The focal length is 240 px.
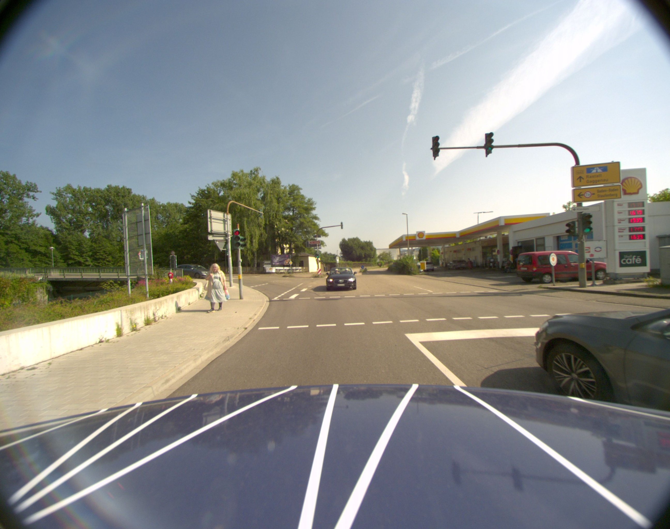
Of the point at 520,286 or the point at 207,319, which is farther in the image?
the point at 520,286

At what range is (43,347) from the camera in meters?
3.81

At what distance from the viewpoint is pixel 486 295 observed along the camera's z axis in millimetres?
10279

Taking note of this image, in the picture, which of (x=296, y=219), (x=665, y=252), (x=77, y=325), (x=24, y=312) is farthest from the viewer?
(x=296, y=219)

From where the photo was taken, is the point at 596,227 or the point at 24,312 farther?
the point at 596,227

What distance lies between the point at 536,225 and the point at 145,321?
25.6 metres

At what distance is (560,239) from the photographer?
58.1ft

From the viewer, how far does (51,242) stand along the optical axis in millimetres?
74656

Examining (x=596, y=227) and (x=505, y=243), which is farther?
(x=505, y=243)

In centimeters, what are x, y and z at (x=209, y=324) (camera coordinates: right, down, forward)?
(-365, 164, 677)

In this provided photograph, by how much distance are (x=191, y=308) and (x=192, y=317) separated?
1.91 meters

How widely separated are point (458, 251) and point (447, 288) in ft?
108

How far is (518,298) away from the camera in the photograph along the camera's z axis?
9.38 metres

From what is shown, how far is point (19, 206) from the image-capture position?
67.1 m

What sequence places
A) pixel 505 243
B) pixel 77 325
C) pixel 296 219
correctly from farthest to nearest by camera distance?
pixel 296 219, pixel 505 243, pixel 77 325

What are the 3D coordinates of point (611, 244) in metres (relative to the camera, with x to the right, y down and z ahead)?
(12.28, -0.99, 10.49)

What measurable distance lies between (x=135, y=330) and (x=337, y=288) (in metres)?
10.7

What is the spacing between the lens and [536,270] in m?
13.0

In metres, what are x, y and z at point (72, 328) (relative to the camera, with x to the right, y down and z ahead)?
(-4.87, 1.12, 4.33)

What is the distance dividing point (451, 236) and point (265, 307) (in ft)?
110

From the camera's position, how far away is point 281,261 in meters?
38.7

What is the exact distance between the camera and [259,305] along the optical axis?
10.1m

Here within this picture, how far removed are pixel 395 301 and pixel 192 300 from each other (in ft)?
28.0
